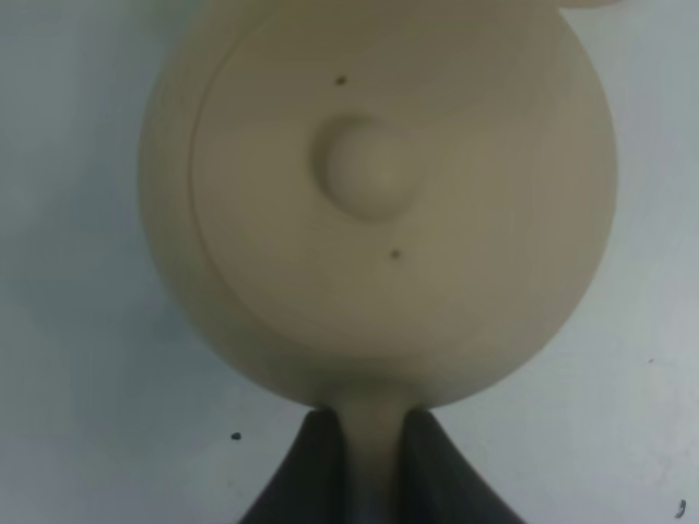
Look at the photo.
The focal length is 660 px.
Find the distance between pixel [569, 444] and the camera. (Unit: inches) ~7.6 inches.
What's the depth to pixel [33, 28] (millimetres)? ~185 millimetres.
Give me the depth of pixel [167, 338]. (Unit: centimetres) ~19.1 centimetres.
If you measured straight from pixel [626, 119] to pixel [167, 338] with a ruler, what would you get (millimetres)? ~140 millimetres.
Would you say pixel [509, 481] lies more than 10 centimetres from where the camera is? Yes.
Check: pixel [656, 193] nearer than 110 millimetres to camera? No.
